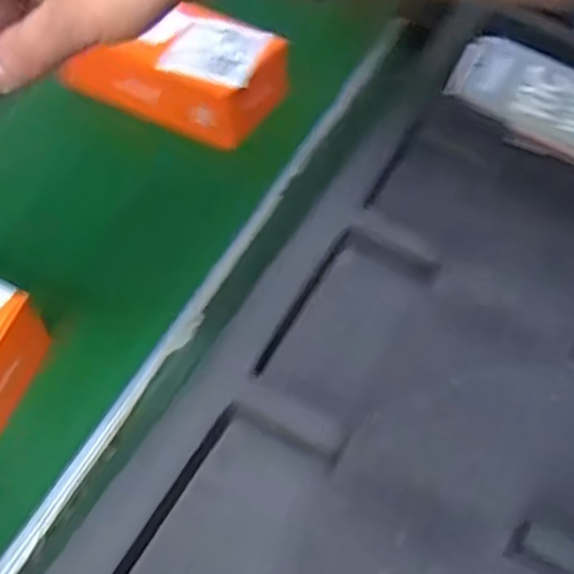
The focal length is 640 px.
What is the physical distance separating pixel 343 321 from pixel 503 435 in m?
0.094

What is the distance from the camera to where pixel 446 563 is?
0.245m

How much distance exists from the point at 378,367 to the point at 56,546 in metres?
0.230

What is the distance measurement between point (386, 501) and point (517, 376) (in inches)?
4.02

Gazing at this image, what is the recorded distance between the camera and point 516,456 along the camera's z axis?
0.280 metres

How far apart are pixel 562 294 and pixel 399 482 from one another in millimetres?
153

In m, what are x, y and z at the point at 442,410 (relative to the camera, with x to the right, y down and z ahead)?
(0.076, 0.061, 0.293)

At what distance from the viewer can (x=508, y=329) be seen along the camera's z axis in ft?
1.075

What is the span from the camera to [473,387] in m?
0.304

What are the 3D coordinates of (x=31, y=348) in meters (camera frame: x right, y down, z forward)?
(-0.169, 0.046, 0.449)

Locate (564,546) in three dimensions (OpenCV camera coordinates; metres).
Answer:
(0.113, 0.106, 0.236)

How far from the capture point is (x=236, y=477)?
26.3 cm

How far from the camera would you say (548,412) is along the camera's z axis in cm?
29.8

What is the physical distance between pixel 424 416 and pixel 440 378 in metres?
0.024

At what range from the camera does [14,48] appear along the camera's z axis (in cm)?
30.2

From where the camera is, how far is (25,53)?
304 millimetres

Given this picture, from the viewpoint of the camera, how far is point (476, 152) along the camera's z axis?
0.405 meters
